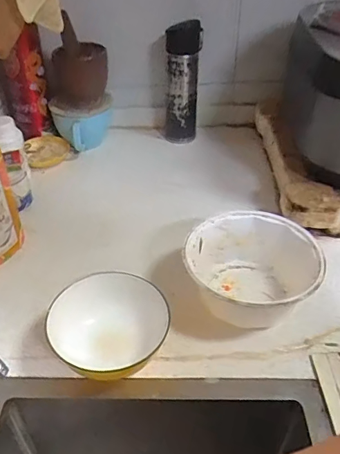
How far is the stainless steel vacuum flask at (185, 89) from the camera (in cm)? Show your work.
Endpoints: (183, 20), (181, 143)
Actual size ≈ 23.9 cm
Apparent size = √((183 - 181)² + (143 - 20)²) = 123 px
Focal length ≈ 440 px
Depth = focal length × actual size / apparent size = 440 × 23.9 / 123 = 85.5 cm
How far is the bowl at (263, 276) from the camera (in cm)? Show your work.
Endpoints: (183, 262), (326, 262)
Actual size ≈ 18.4 cm
Apparent size = 326 - 183 = 143 px
Depth = focal length × actual size / apparent size = 440 × 18.4 / 143 = 56.6 cm
